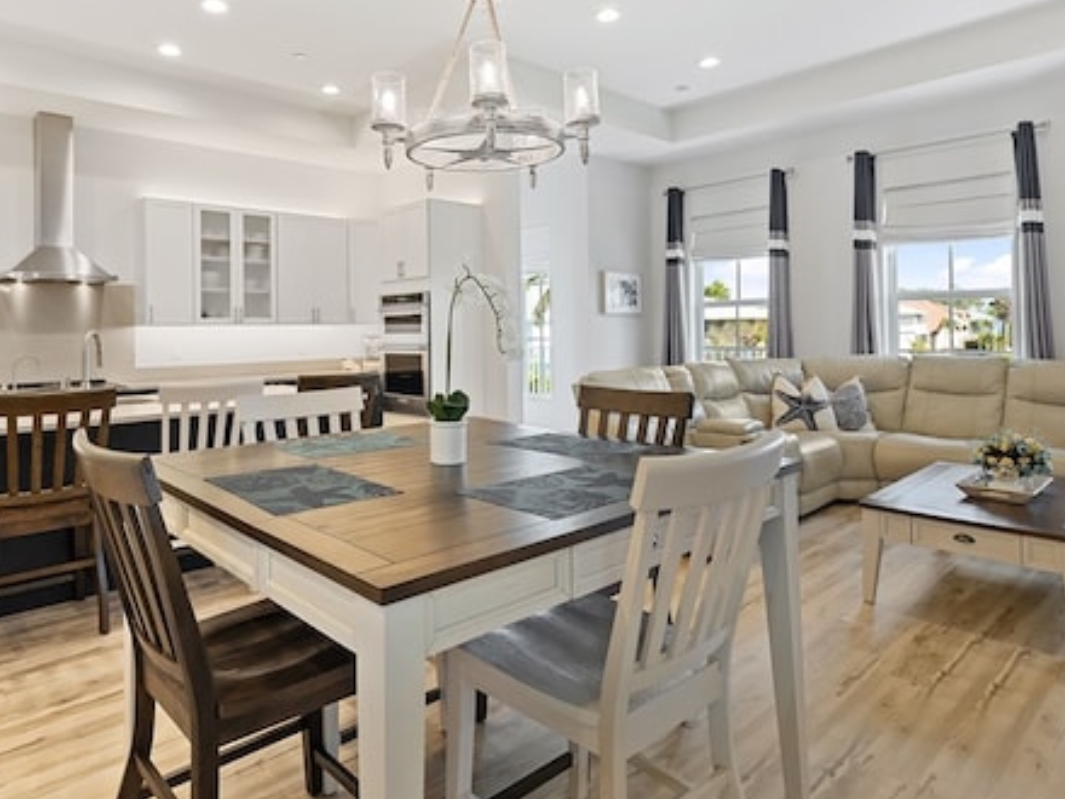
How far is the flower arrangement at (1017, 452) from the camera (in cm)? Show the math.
Endpoints: (975, 456), (1050, 456)
True span ≈ 34.9 cm
Span in pixels = 1050 - 975 = 75 px
Focal length ≈ 700 px
Depth = focal length × true span / span in pixels = 700 × 34.9 / 75 = 325.7 cm
